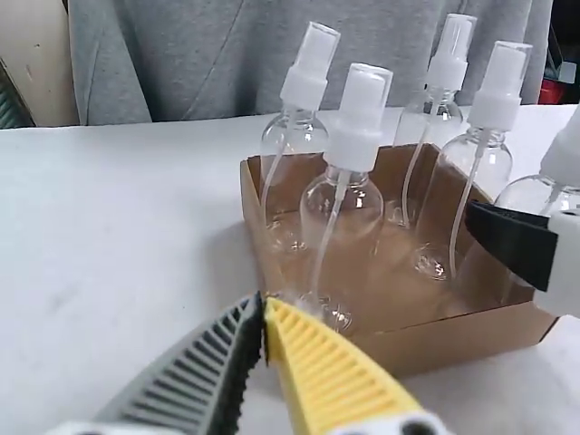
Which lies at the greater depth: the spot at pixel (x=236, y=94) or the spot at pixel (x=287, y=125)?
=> the spot at pixel (x=236, y=94)
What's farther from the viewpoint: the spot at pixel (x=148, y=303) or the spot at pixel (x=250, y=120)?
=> the spot at pixel (x=250, y=120)
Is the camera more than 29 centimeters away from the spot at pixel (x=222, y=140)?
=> yes
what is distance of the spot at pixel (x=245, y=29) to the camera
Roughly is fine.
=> 49 centimeters
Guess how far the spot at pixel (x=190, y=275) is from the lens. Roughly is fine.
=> 34 centimeters
